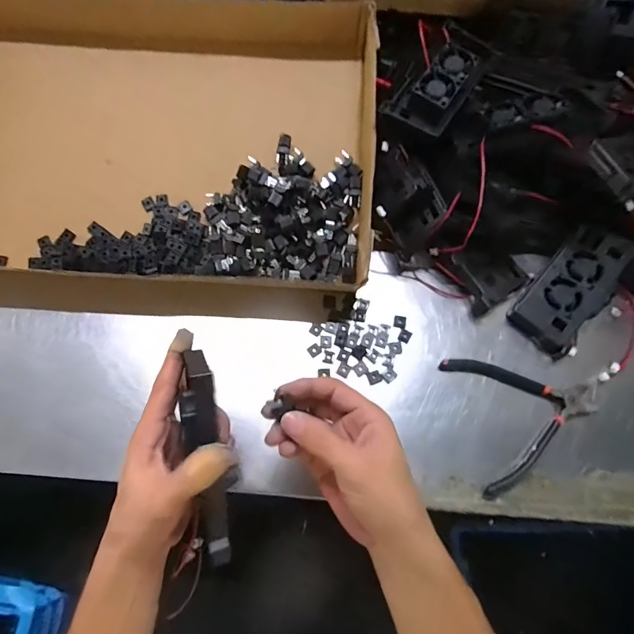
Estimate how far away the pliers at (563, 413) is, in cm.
38.9
